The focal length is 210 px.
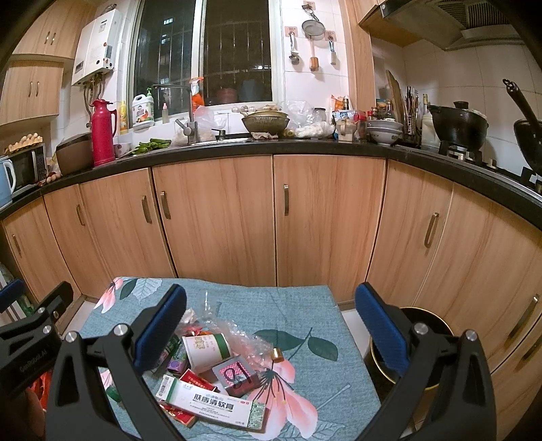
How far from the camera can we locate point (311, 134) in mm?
880

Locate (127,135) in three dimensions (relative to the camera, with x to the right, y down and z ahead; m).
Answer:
(-0.954, -0.595, 1.033)

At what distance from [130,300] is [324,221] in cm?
67.2

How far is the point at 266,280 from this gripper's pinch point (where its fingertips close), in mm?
734

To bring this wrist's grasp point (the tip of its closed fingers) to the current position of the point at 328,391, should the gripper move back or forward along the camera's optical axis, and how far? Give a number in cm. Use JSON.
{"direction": "forward", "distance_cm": 12.1}

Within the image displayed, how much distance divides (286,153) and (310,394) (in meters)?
0.62

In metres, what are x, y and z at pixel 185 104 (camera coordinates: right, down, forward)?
(-0.544, -0.757, 1.061)

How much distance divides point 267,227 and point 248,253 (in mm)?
131

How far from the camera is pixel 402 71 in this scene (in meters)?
0.88

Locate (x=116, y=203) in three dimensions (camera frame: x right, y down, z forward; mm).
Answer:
(-611, -89, 645)

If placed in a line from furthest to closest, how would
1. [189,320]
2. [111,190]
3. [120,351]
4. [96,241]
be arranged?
[96,241] > [111,190] > [189,320] > [120,351]

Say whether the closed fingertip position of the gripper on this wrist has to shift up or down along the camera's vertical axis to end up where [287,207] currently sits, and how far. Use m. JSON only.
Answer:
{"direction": "up", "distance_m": 0.096}

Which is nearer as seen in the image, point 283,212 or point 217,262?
point 283,212

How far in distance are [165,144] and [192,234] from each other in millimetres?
664

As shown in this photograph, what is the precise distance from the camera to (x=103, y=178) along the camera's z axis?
1.966ft

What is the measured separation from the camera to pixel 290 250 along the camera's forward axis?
77.7 centimetres

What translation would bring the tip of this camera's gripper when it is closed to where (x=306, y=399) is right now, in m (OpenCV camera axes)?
(0.053, 0.238, 0.112)

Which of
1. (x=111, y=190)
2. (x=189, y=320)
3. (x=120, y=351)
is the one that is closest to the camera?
(x=120, y=351)

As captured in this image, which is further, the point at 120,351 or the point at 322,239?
the point at 322,239

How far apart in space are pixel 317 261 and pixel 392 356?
29.75 inches

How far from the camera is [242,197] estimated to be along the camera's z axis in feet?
2.25

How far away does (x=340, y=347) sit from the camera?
0.33 metres

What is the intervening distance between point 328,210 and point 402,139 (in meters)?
0.66

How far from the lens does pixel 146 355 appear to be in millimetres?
61

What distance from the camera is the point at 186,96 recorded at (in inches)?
40.88

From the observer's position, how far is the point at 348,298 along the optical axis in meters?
0.93
